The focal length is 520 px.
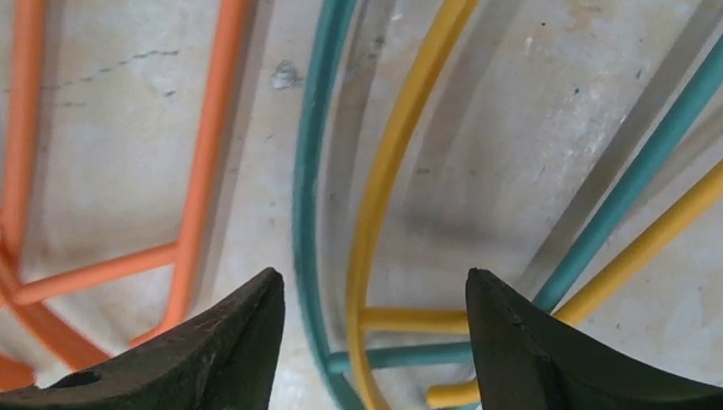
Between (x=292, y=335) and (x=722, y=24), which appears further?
(x=292, y=335)

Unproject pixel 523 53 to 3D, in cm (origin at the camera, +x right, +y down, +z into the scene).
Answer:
(4.4, -4.1, 13.9)

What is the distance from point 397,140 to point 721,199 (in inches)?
3.81

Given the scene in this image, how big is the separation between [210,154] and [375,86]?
54 millimetres

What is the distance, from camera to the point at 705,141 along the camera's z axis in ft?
0.461

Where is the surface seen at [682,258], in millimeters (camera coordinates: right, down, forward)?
(99, 16, 154)

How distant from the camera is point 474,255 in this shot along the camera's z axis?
16.3 cm

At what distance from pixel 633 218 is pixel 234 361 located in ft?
0.395

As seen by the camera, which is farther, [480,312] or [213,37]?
[213,37]

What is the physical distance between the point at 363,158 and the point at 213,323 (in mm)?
72

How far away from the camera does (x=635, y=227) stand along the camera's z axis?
0.152 m

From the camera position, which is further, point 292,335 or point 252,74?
point 292,335

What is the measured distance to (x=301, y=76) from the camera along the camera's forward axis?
15.0 cm

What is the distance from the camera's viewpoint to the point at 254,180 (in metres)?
0.164

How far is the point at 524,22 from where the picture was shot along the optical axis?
0.448 ft

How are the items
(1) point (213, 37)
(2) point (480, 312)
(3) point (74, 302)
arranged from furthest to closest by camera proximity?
(3) point (74, 302) > (1) point (213, 37) > (2) point (480, 312)

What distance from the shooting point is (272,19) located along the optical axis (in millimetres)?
146

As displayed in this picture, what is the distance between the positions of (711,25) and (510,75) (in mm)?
53

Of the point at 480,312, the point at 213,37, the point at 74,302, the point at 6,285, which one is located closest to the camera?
the point at 480,312

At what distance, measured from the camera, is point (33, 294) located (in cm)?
17.2

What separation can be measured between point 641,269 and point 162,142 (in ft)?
0.505

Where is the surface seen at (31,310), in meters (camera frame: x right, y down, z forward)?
(-0.108, 0.035, 0.176)

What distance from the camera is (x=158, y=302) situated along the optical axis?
187 mm
